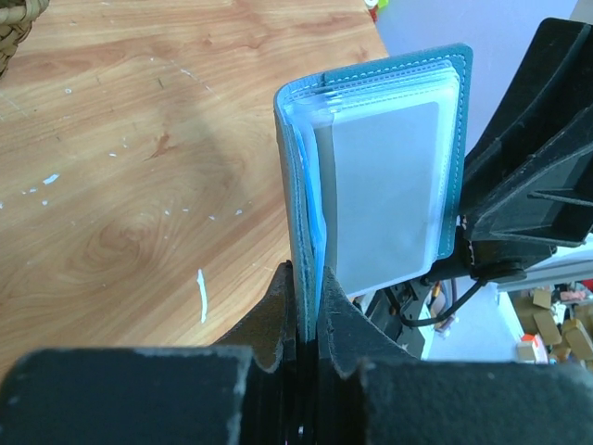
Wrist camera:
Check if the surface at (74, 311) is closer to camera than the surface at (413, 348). yes
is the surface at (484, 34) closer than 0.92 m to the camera yes
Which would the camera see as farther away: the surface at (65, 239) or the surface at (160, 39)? surface at (160, 39)
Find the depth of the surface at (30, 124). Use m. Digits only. 0.206
